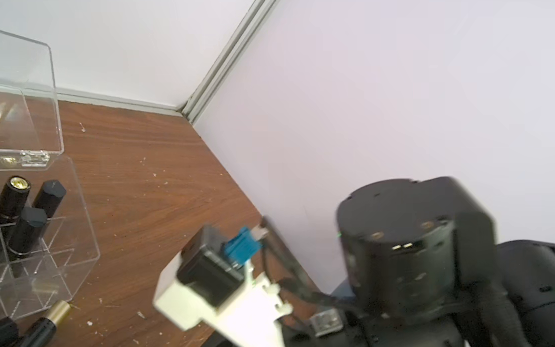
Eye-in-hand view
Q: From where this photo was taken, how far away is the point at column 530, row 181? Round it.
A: 0.56 meters
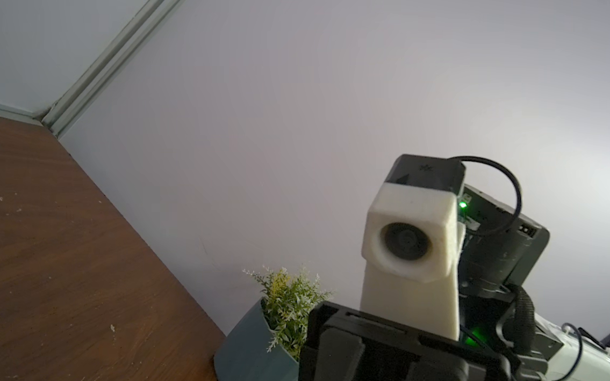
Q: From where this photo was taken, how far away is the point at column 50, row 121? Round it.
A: 0.67 meters
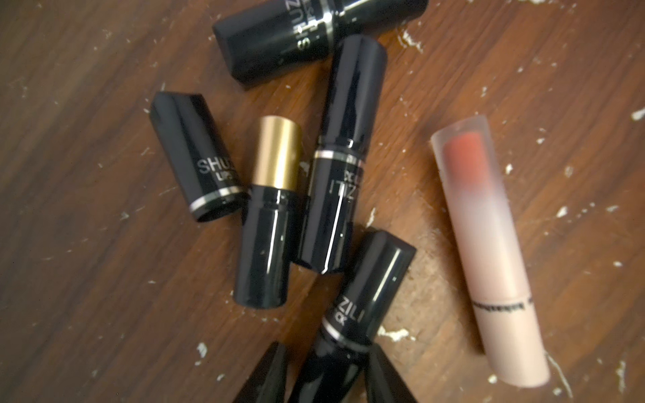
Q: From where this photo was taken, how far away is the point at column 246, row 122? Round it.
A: 0.10 meters
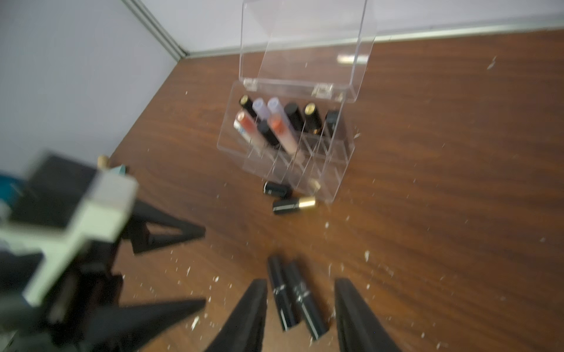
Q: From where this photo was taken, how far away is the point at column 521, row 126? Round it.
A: 0.24 meters
